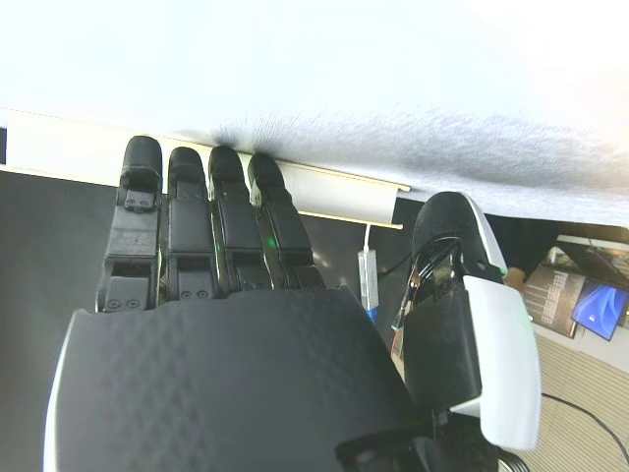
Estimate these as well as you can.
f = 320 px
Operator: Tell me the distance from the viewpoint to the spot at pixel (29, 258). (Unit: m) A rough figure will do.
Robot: I'd estimate 0.33 m.
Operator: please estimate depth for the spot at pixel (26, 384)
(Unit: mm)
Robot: Estimated at 360 mm.
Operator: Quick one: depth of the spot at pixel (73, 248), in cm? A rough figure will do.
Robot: 36 cm or so.
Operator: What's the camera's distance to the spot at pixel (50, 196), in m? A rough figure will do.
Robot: Looks like 0.33 m.
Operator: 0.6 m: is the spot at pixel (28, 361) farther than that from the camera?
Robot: no
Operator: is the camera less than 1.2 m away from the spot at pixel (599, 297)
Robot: no
